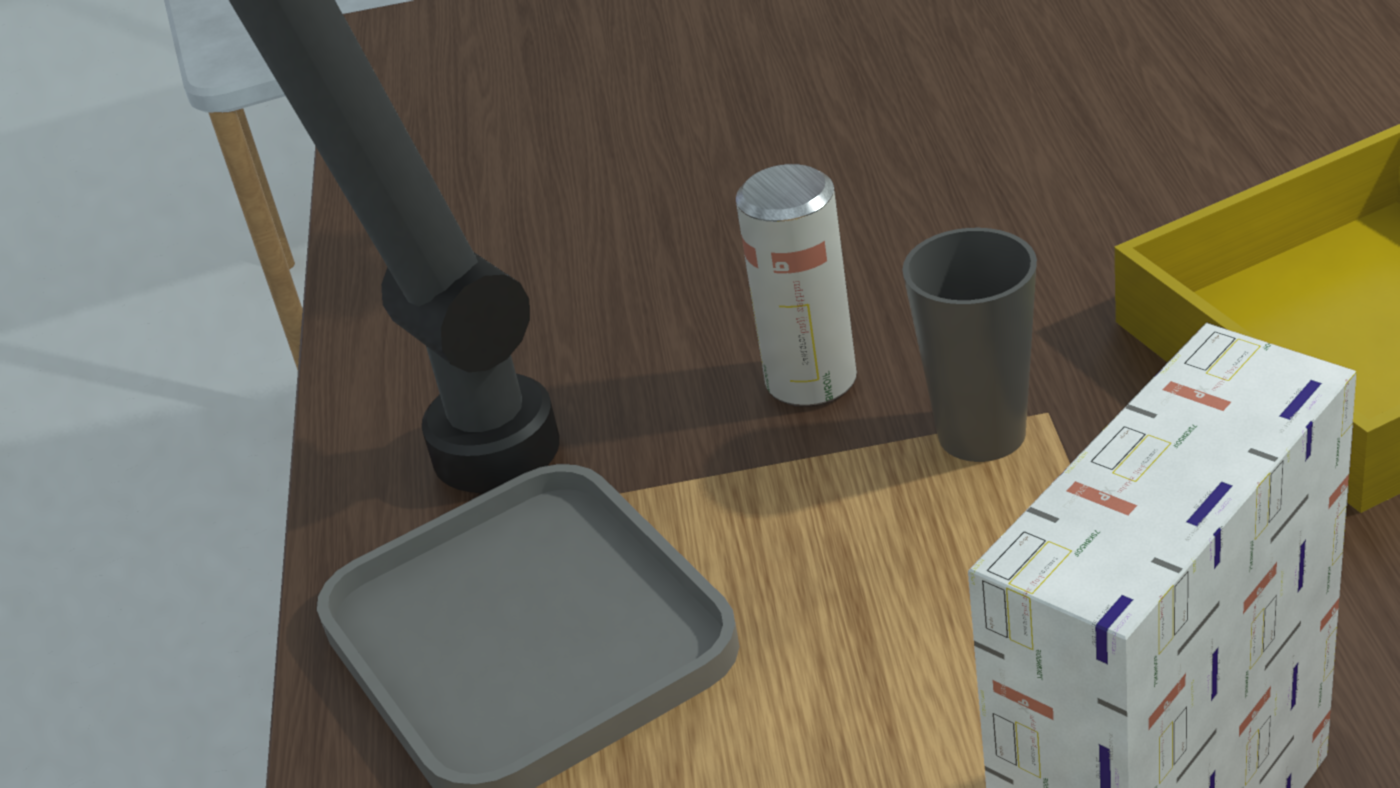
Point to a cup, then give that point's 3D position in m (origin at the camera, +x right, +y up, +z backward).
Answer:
(974, 336), at (0.139, 0.029, -0.977)

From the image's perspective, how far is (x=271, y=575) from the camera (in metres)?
2.08

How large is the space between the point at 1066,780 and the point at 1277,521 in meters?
0.12

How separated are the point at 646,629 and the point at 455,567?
12.2 cm

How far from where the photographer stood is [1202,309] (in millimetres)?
1029

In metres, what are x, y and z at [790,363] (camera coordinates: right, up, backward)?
(0.051, 0.017, -1.076)

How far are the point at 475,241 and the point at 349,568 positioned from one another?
0.34m

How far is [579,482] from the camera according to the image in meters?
1.06

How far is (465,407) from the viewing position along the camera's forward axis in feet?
3.47

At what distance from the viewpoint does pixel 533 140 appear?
1.39 m

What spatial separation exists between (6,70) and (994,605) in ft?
9.45

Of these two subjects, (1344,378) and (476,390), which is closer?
(1344,378)

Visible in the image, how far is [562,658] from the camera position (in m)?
0.96

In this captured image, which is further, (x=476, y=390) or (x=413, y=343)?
(x=413, y=343)

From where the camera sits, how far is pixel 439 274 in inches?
39.32

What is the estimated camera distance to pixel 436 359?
1044mm

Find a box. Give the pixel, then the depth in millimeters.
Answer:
(1176, 585), 648 millimeters

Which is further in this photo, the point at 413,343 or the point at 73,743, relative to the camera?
the point at 73,743

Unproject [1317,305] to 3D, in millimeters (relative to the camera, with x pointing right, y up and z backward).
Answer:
(352, 50, -1098)
